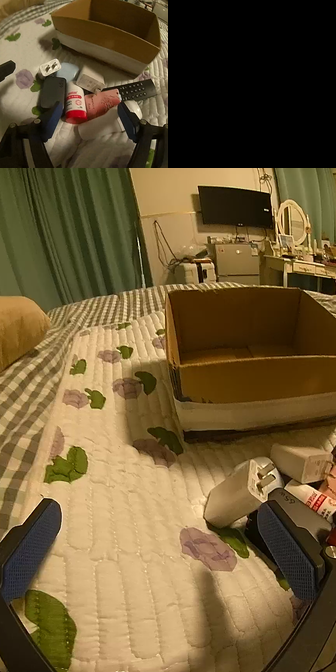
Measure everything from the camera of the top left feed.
distance camera the white square charger seen at [90, 79]
Give it in cm.
=> That's 16 cm.
Depth comparison between the black remote control seen at [135, 90] and the dark grey flat power brick seen at [53, 93]: which is farther?
=> The black remote control is more distant.
Estimate the white square charger seen at [90, 79]'s real width, not how big it looks in the image. Give it in cm.
=> Looks like 5 cm.
The pink flat case seen at [101, 103] or the red cap seen at [76, 117], which one's closer?
=> It looks like the red cap is nearer.
